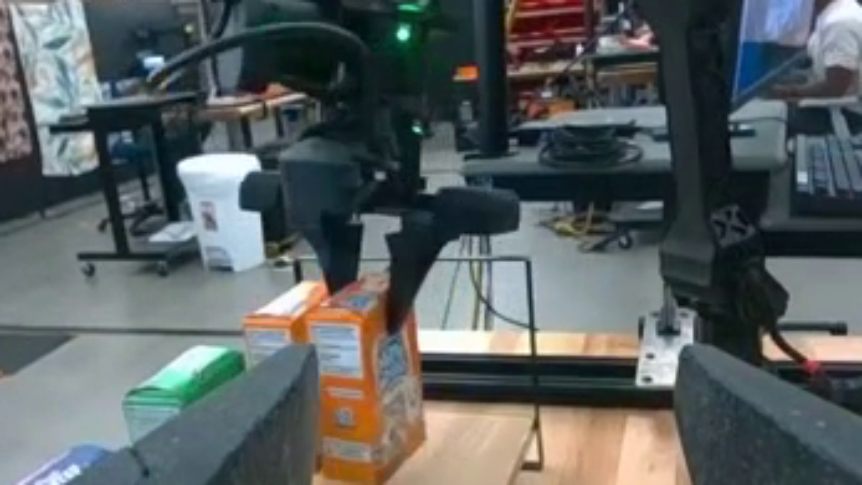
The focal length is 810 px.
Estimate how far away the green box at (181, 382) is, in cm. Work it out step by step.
True size ≈ 7.7 cm
Edge pixels: (126, 419), (232, 349)
Apparent size = √((232 − 126)² + (419 − 349)²) = 127 px
Distance from the camera = focal length × true size / apparent size = 810 × 7.7 / 127 = 49.1 cm
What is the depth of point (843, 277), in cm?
331.5
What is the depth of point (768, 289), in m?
0.693
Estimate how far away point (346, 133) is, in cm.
50.8
